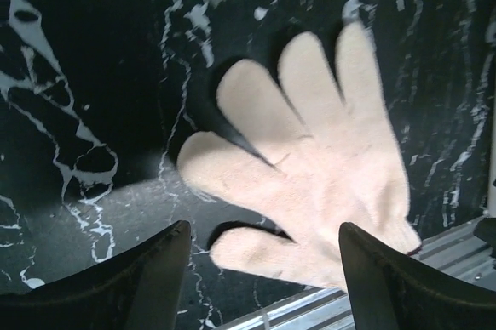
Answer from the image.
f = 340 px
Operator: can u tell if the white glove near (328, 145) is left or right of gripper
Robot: right
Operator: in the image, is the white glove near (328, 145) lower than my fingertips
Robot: no
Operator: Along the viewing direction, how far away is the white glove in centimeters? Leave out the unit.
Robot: 20.5
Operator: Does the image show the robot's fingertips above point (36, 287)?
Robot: yes
